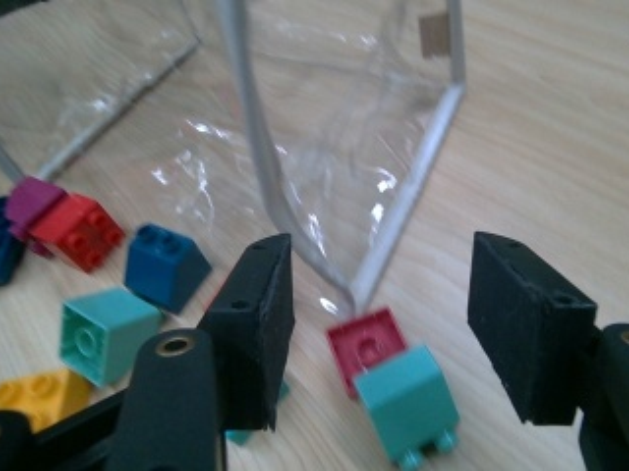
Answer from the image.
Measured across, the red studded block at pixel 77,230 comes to 37 mm.
